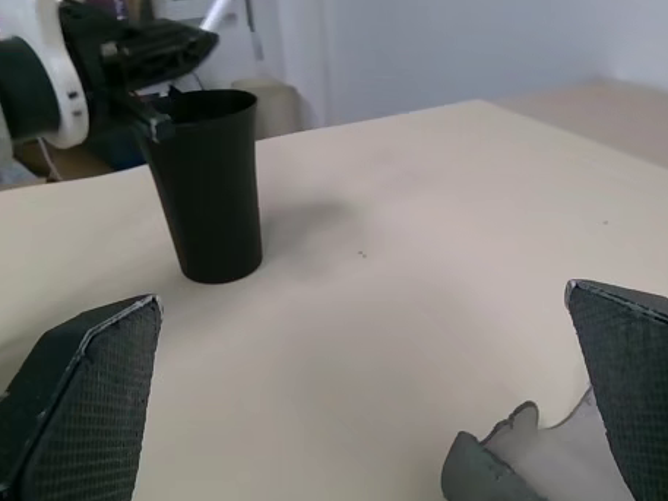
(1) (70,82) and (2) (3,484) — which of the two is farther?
(1) (70,82)

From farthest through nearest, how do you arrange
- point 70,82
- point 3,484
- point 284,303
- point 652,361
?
point 284,303, point 70,82, point 652,361, point 3,484

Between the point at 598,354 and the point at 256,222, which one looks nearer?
the point at 598,354

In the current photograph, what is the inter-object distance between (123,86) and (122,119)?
1.7cm

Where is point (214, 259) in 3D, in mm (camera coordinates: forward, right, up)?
(373, -78, -6)

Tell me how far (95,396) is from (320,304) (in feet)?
0.942

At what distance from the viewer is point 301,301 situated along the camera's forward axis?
359 mm

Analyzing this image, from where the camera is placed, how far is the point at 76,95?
282mm

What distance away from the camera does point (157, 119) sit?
290mm

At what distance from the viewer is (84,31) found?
28.3 centimetres

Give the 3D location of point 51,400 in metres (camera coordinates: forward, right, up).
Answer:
(0.061, -0.031, -0.017)

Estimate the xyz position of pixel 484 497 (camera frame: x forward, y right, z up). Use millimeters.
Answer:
(206, 54, -89)

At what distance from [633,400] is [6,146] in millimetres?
277

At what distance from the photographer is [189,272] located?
386 millimetres

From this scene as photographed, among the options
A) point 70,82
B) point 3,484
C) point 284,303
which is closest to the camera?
point 3,484

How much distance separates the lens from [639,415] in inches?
3.17

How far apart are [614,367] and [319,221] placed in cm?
37.3

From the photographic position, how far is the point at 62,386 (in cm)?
6.4

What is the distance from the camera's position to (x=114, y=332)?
79mm

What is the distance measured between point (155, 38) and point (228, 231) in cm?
12.0

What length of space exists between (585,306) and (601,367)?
1.1 cm

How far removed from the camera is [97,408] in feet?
0.229
